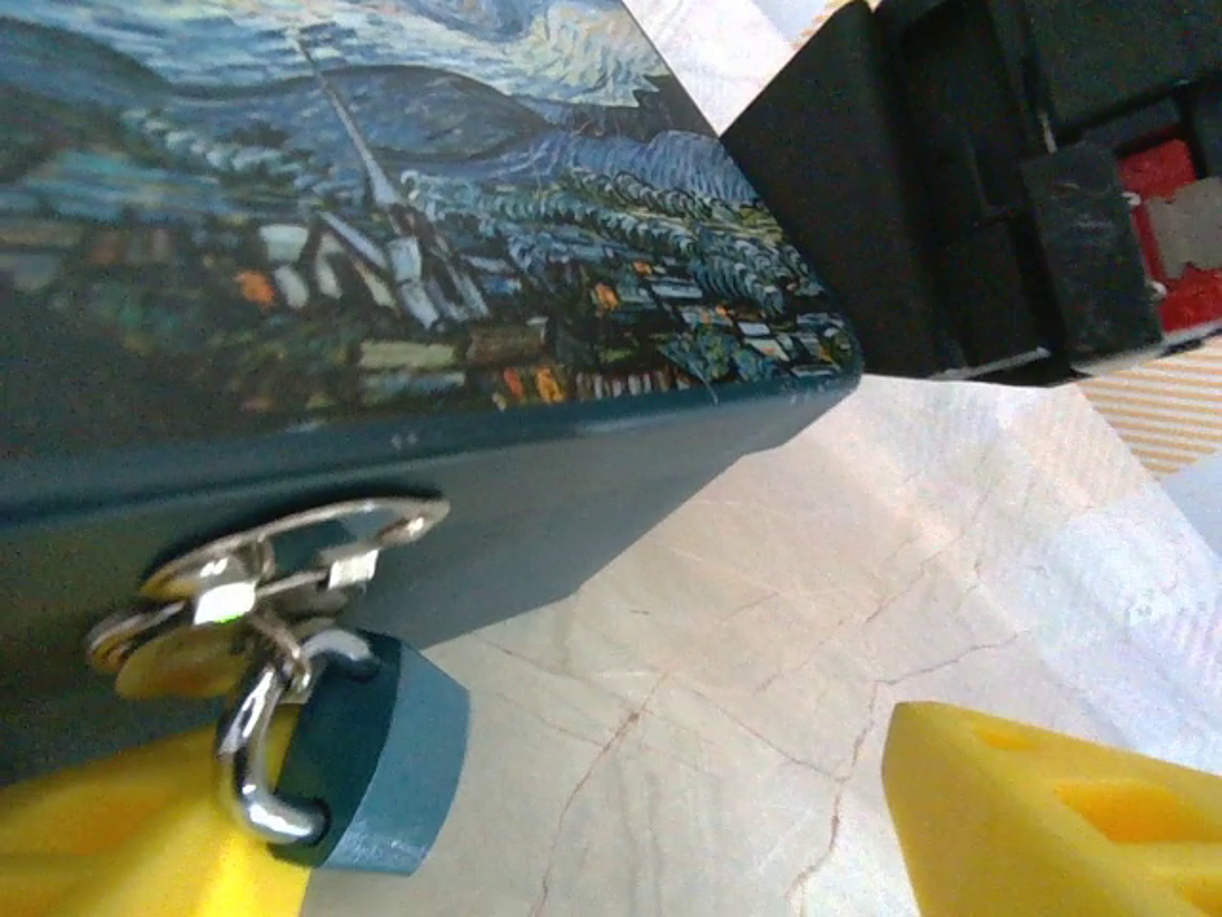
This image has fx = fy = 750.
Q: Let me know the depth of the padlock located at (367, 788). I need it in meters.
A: 0.075 m
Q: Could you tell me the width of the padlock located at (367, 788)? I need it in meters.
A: 0.026 m
